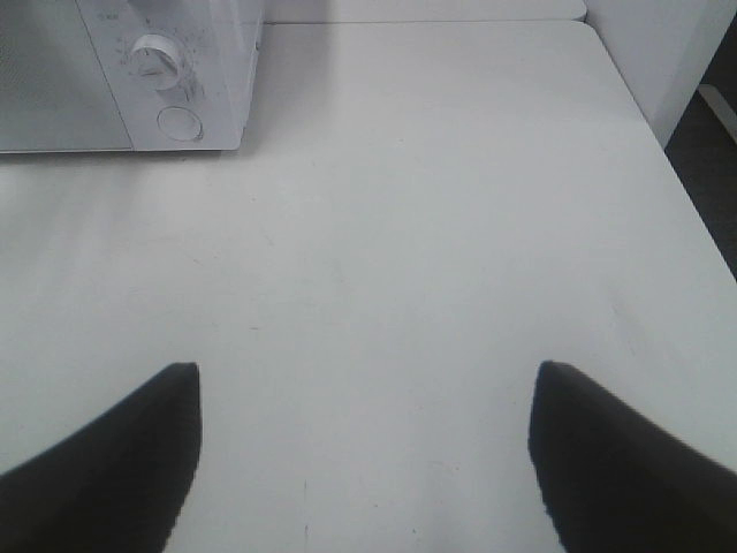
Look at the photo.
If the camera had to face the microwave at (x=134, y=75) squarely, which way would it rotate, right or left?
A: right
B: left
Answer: B
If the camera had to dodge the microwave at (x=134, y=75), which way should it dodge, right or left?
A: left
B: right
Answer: B
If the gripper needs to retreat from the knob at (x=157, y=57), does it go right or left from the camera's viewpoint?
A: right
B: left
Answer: A
